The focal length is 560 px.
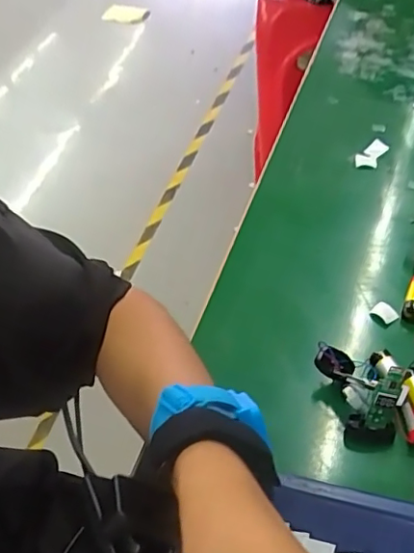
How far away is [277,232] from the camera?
499 millimetres

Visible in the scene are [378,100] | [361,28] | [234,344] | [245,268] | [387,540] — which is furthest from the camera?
[361,28]

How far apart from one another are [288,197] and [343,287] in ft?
0.387

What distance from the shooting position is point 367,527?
0.933ft

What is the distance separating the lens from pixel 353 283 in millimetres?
438

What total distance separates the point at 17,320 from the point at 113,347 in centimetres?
6.7

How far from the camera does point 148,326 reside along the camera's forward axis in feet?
1.165

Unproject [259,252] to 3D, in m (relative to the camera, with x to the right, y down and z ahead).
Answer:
(0.046, -0.015, 0.486)

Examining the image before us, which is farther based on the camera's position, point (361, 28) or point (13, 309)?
point (361, 28)

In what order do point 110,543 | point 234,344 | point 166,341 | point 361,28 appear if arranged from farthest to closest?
point 361,28 > point 234,344 > point 166,341 > point 110,543

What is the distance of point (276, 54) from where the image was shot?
156.1cm

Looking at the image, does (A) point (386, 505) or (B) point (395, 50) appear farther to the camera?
(B) point (395, 50)

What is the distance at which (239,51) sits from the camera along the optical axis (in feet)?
7.614

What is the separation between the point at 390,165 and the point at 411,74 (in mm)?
142

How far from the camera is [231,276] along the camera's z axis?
0.471m

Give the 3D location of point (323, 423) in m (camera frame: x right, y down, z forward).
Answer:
(0.088, 0.110, 0.399)

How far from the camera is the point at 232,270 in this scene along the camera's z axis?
47.7cm

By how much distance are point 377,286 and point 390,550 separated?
0.217 meters

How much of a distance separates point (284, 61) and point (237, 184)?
16.94 inches

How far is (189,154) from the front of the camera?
77.21 inches

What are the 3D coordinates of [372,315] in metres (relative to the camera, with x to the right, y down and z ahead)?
(0.125, 0.031, 0.417)

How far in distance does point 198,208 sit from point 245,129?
297 millimetres

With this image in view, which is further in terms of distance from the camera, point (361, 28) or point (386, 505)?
point (361, 28)
